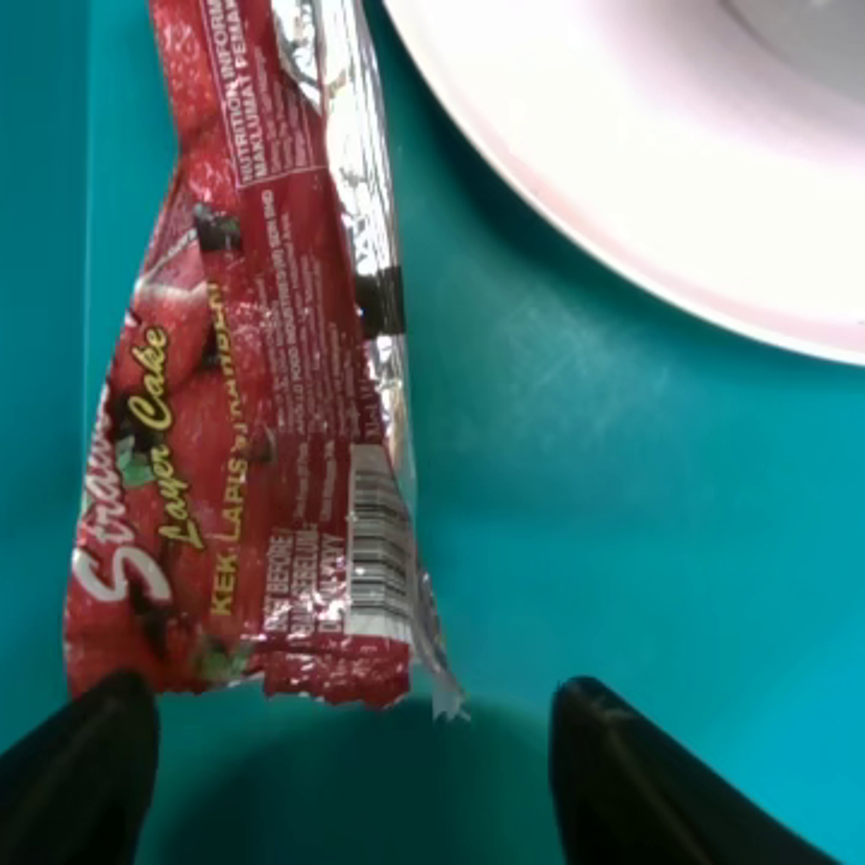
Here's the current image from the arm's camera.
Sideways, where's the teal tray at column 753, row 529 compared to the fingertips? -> 7.3 cm right.
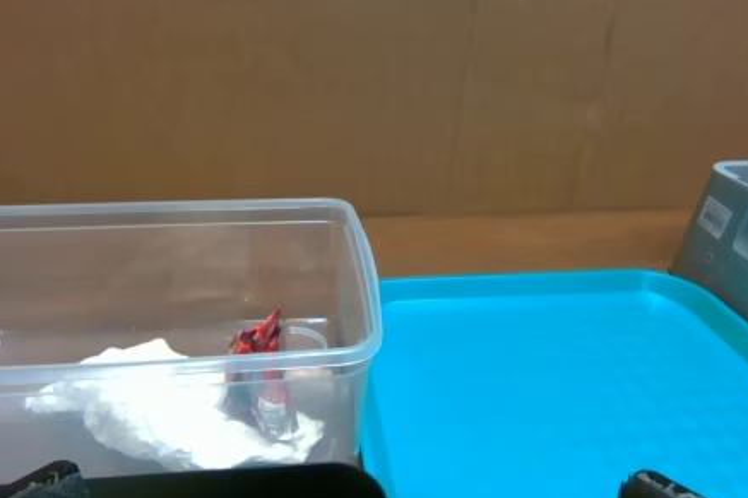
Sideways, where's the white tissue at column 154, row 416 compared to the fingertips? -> 9.3 cm left.
